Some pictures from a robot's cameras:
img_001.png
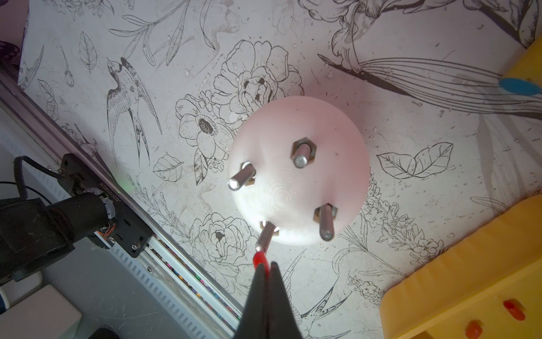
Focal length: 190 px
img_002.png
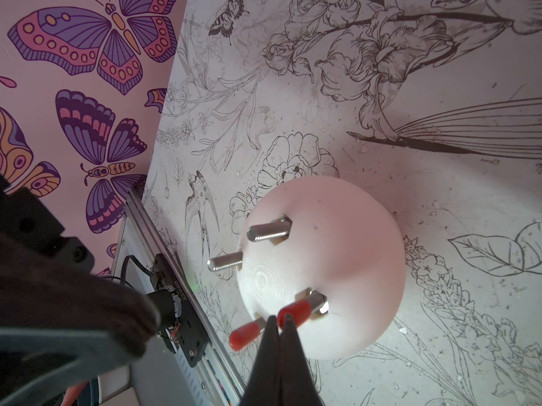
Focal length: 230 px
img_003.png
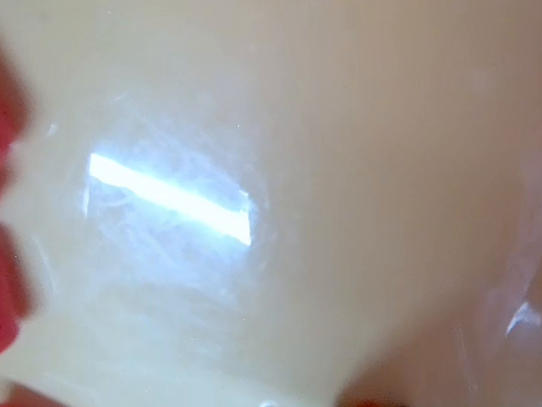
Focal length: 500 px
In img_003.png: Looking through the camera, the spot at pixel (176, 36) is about 0.071 m away.
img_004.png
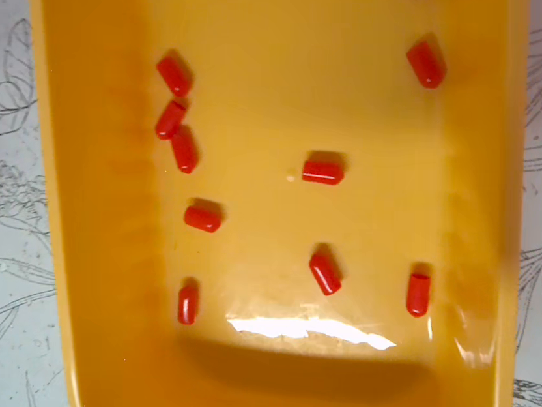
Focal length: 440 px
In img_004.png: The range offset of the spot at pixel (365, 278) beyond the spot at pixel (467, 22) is 0.040 m.
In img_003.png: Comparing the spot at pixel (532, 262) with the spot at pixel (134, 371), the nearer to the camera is the spot at pixel (532, 262).
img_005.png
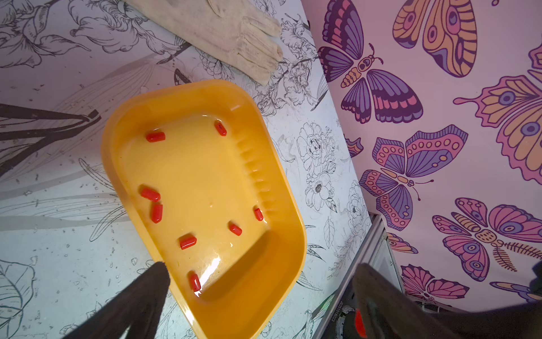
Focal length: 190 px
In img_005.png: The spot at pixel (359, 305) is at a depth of 0.092 m.
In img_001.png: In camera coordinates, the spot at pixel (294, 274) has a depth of 0.271 m.
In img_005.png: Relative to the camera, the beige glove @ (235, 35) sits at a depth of 0.302 m.
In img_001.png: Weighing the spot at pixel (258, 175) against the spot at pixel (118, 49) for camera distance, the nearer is the spot at pixel (258, 175).
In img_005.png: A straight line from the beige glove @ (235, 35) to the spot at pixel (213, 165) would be 0.200 m long.
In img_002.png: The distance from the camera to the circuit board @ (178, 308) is 0.404 m.
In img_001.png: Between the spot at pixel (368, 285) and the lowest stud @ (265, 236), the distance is 0.211 m.
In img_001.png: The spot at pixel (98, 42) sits 0.266 m from the camera.
